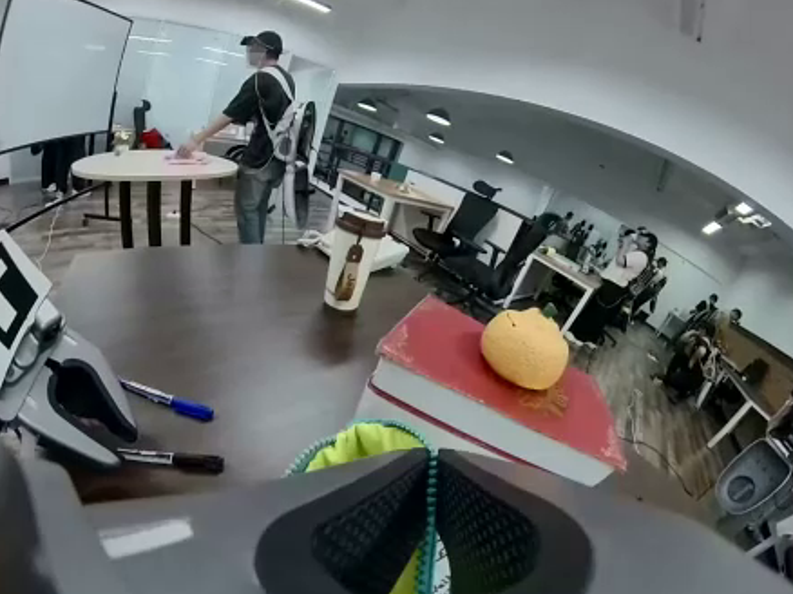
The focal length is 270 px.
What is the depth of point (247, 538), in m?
0.040
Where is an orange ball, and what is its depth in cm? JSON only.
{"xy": [522, 348], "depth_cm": 26.7}
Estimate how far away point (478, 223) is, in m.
2.629
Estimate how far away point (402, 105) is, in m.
5.070
